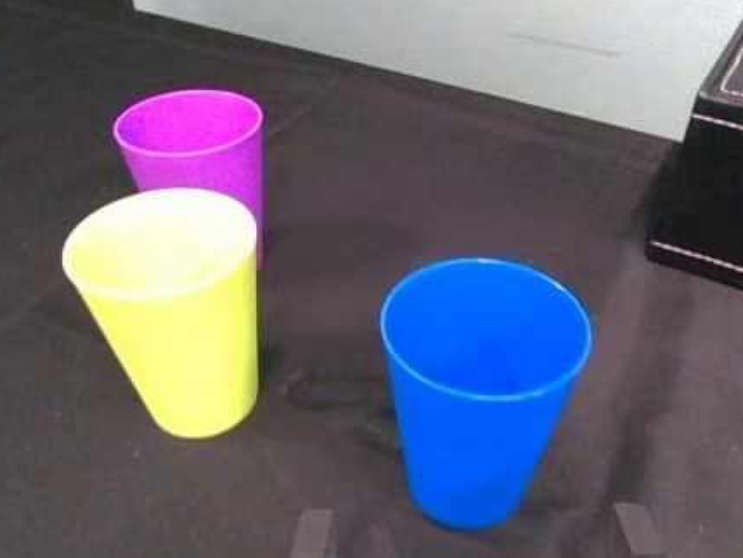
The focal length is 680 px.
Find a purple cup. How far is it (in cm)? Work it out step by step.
Location: (194, 160)
Edge pixels: (134, 179), (262, 179)
Span in pixels = 262 - 134 = 128 px
Actual span ≈ 5.5 cm
Distance from the camera = focal length · actual span / span in pixels = 680 · 5.5 / 128 = 29.2 cm
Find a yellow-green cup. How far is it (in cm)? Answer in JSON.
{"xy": [174, 307], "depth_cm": 21.7}
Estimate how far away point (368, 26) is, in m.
0.847
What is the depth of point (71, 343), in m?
0.309
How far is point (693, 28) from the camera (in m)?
0.670
